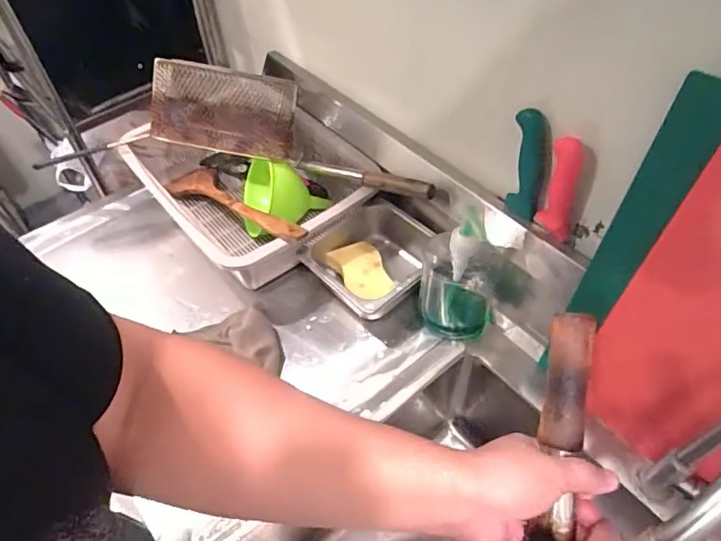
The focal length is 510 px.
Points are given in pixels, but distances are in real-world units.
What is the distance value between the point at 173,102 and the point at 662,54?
59.0cm

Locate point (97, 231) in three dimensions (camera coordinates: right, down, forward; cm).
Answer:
(-47.7, -7.1, 91.9)

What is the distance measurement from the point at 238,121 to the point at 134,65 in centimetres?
44.5

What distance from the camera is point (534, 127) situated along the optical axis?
1.856 feet

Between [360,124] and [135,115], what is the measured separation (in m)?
0.626

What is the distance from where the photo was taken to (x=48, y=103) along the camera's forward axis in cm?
90.8

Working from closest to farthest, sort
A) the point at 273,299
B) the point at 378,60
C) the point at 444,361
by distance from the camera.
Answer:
1. the point at 444,361
2. the point at 273,299
3. the point at 378,60

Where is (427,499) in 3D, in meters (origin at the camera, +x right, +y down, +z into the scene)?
(0.046, 0.157, 0.346)

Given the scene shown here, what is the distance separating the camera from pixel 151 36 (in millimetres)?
972

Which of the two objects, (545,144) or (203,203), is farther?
(203,203)

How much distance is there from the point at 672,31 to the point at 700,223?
19.0cm

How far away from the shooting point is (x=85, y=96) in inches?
42.78

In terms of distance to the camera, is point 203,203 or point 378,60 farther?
point 378,60

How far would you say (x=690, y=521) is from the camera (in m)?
0.293

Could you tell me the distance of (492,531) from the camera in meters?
0.362

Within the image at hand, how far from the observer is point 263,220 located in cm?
70.6

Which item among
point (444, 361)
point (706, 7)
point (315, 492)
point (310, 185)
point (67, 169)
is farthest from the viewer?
point (67, 169)

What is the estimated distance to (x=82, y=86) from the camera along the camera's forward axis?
3.518 feet

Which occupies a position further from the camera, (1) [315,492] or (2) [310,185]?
(2) [310,185]

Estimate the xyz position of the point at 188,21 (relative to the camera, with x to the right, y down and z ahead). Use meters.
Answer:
(-0.322, -0.463, 0.944)

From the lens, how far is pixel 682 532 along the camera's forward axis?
294 millimetres

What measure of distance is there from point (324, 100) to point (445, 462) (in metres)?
0.634

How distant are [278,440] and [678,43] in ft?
1.649
